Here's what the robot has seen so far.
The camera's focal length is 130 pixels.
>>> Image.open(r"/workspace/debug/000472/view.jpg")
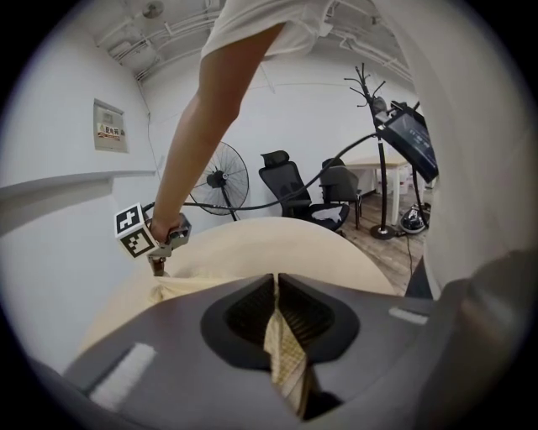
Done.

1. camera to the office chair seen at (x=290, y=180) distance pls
1.28 m.
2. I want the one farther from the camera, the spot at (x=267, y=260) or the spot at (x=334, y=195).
The spot at (x=334, y=195).
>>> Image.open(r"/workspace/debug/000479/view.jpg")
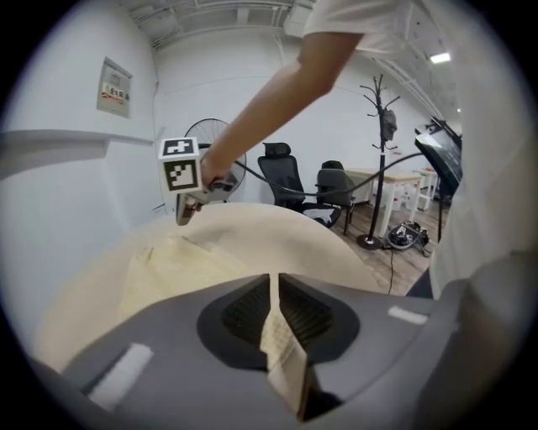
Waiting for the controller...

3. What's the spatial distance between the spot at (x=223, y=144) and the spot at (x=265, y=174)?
0.94 m.
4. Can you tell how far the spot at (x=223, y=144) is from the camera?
0.18 m.
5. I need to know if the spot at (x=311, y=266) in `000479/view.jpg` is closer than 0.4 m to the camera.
Yep.
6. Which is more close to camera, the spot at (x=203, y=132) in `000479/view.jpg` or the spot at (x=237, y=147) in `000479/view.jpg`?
The spot at (x=237, y=147) in `000479/view.jpg`.
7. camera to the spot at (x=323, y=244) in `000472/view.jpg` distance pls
0.30 m.
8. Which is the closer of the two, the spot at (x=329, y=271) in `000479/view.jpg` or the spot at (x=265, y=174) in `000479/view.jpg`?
The spot at (x=329, y=271) in `000479/view.jpg`.
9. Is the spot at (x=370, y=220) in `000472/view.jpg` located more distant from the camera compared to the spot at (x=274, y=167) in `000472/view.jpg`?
Yep.
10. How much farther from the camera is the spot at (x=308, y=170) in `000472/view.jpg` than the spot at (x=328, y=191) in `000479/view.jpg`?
0.48 m.
